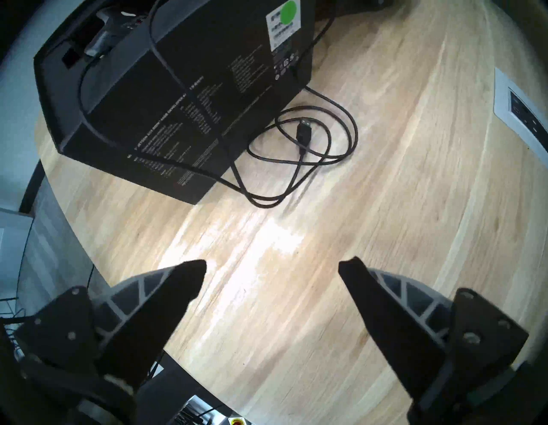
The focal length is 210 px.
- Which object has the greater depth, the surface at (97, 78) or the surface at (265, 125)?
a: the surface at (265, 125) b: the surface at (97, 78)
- a
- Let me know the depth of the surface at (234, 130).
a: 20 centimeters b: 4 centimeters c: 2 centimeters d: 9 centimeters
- a
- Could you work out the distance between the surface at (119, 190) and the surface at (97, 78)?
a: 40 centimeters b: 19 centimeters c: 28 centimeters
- b
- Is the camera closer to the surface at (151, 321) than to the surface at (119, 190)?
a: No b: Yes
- b
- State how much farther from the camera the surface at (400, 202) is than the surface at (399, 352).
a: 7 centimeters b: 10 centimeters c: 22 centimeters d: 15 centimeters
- d
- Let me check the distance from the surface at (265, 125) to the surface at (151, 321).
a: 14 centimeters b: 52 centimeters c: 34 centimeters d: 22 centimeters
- d
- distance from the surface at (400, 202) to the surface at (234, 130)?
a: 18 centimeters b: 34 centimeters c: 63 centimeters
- a
